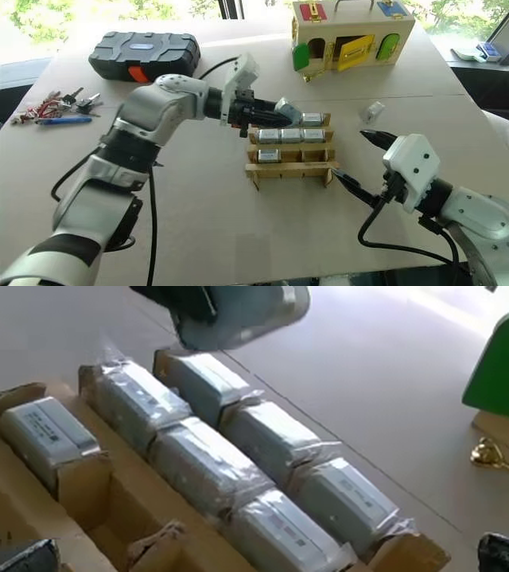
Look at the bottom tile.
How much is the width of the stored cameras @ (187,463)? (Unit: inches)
1.3 in
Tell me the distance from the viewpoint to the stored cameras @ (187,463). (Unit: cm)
24.9 cm
